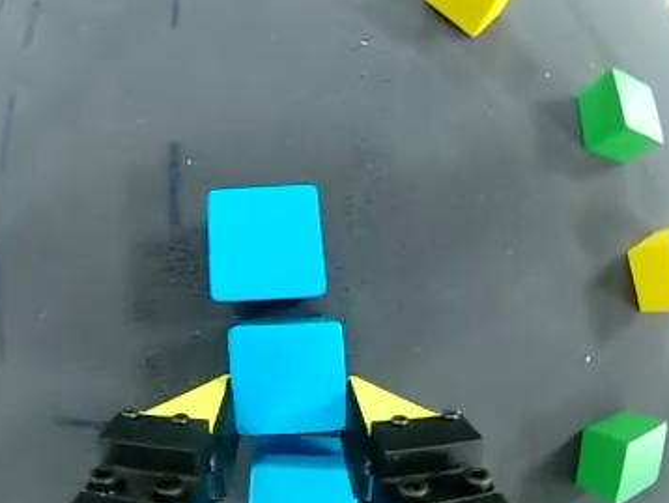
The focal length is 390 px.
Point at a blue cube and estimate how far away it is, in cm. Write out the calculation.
Location: (264, 229)
Edge pixels: (208, 246), (321, 240)
Size in the image = √((321 − 208)² + (246 − 240)²) = 113 px
Physical size ≈ 3.0 cm
Distance from the camera = focal length × physical size ÷ size in the image = 390 × 3.0 ÷ 113 = 10.4 cm
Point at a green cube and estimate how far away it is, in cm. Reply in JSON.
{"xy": [617, 107], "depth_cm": 11.5}
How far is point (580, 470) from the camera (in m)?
0.11
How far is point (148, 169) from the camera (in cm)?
13.7
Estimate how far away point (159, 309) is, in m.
0.13
